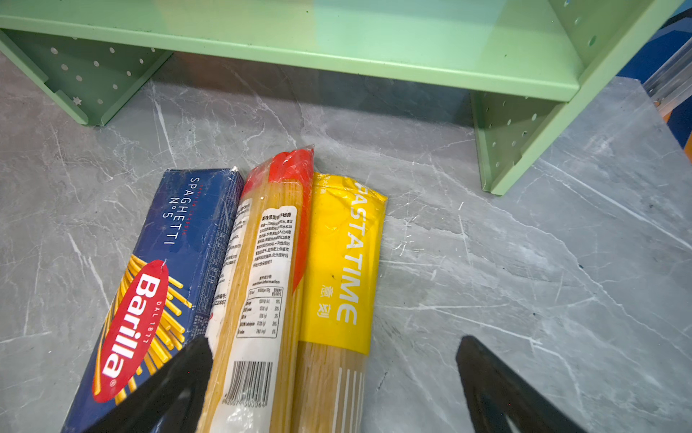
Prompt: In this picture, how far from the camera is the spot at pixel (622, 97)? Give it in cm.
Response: Approximately 35.6 centimeters

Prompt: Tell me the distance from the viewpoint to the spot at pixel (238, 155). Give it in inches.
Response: Approximately 11.7 inches

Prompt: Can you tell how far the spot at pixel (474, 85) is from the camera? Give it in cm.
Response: Approximately 17.1 centimeters

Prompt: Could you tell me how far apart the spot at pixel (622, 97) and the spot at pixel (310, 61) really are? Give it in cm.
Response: Approximately 47.6 centimeters

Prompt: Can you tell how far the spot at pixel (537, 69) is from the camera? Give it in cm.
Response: Approximately 16.9 centimeters

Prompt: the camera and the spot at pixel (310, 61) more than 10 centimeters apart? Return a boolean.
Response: True

